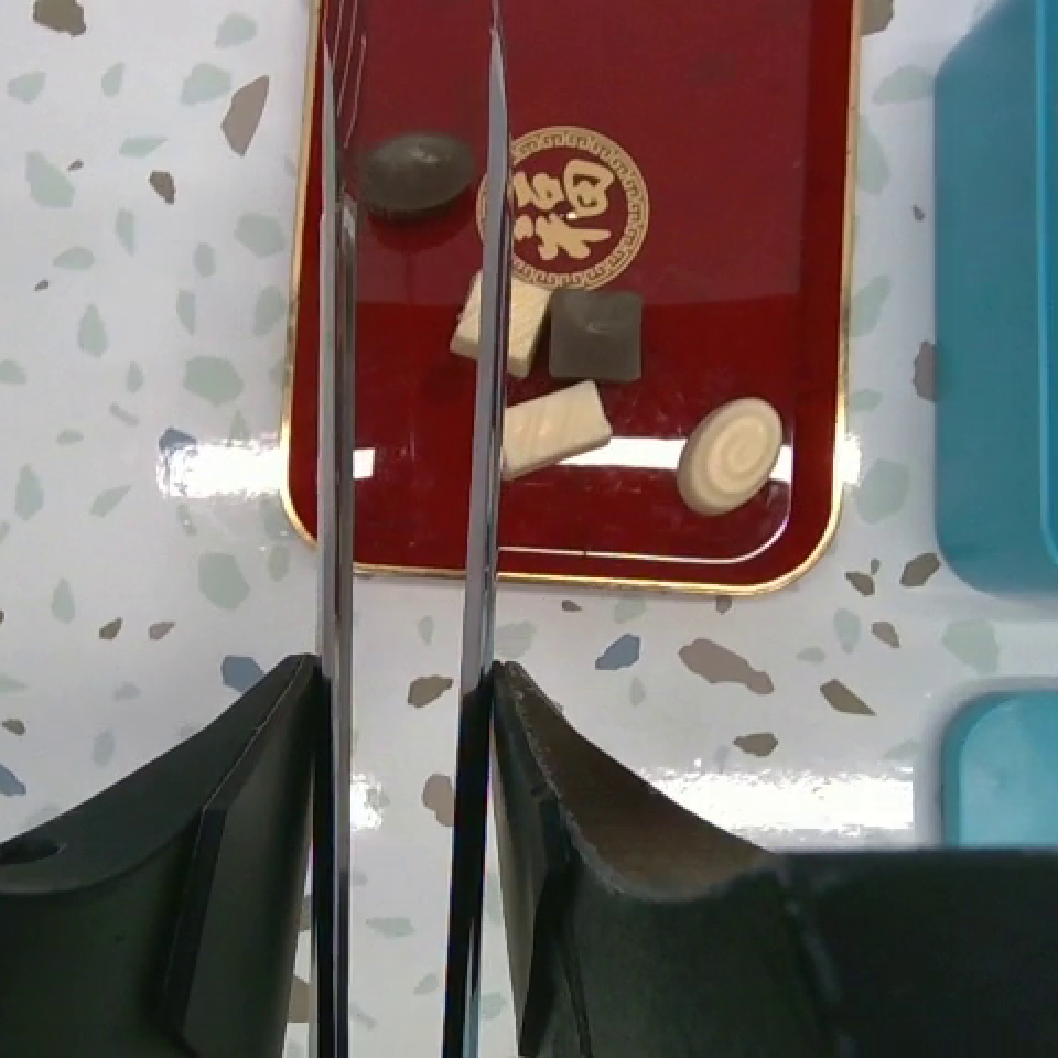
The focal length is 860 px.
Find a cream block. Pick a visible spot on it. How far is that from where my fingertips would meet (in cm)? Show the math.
Where the fingertips would meet: pixel (402, 678), depth ≈ 14.8 cm
Cream block: pixel (560, 424), depth ≈ 25.8 cm
Ahead = object depth − fingertip depth = 25.8 − 14.8 = 11.0 cm
Right of the fingertips ≈ 4.1 cm
Down from the fingertips ≈ -5.8 cm
Straight-line distance = √(ahead² + right² + down²) = √(11.0² + 4.1² + (-5.8)²) = 13.1 cm
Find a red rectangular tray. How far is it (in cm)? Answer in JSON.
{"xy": [704, 120], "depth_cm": 27.7}
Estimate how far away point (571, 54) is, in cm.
28.0
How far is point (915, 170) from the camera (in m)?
0.28
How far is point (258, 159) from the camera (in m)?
0.28
